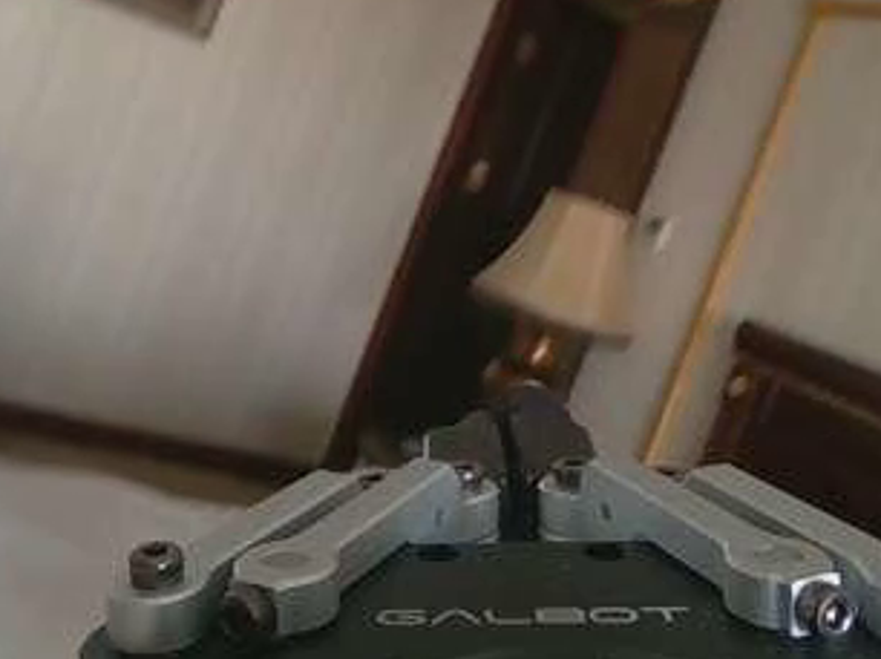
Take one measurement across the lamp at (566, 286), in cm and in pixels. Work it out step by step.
True size ≈ 37.7 cm
Edges: (473, 286), (629, 286)
Size in the image = 629 − 473 = 156 px
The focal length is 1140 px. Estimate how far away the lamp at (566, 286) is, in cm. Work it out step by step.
Depth = focal length × true size / size in the image = 1140 × 37.7 / 156 = 275.5 cm
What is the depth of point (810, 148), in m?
2.553
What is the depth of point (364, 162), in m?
3.826
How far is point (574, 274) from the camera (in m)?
2.692
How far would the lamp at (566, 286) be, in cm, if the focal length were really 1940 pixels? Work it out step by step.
Depth = focal length × true size / size in the image = 1940 × 37.7 / 156 = 468.8 cm
